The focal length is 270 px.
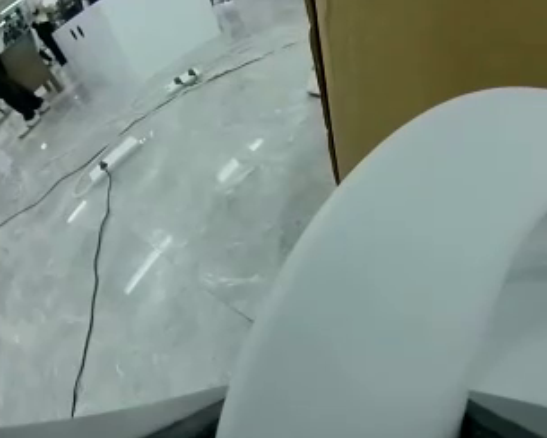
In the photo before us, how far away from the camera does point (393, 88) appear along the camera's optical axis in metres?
0.22

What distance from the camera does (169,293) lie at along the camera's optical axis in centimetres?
68.3

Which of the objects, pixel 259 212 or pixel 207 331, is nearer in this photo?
pixel 207 331

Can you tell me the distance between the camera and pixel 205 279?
67.5cm

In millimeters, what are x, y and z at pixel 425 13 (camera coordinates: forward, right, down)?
(152, 98, -154)

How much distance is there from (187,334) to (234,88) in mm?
1059

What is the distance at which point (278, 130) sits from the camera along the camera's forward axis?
37.27 inches

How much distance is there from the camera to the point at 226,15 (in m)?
2.20

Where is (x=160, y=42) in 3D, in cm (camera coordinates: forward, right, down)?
(168.6, -79.4, -116.6)

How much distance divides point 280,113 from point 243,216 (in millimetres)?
468

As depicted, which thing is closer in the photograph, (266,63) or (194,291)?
(194,291)

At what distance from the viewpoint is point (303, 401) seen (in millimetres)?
57

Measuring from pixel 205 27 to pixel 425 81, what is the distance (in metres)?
2.23

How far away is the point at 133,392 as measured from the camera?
0.56 metres

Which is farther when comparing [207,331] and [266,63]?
[266,63]

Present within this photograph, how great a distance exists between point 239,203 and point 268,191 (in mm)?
89

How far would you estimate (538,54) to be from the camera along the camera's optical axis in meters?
0.11

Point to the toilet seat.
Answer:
[382, 320]
